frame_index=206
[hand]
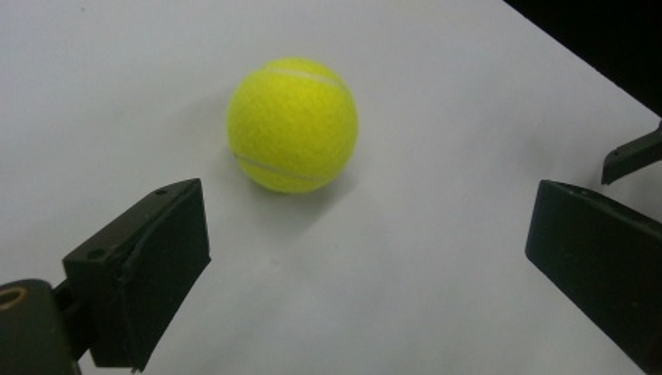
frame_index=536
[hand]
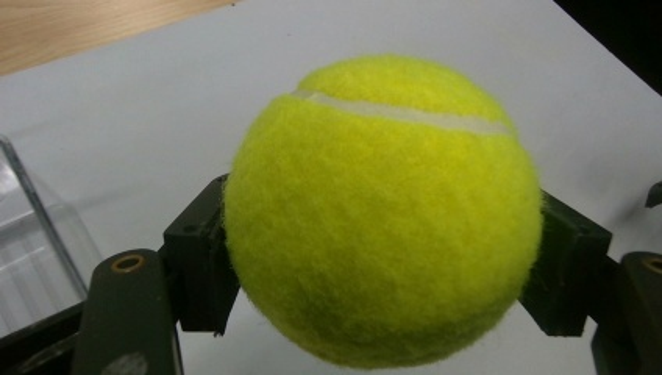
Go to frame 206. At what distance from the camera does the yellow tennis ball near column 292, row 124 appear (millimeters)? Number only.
143
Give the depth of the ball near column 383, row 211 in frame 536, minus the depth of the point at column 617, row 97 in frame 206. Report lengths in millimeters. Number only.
-310
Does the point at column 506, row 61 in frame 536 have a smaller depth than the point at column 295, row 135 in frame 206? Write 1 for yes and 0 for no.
0
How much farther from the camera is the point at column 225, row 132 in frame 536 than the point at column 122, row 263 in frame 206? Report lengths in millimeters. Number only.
191
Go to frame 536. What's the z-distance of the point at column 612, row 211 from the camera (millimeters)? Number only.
321
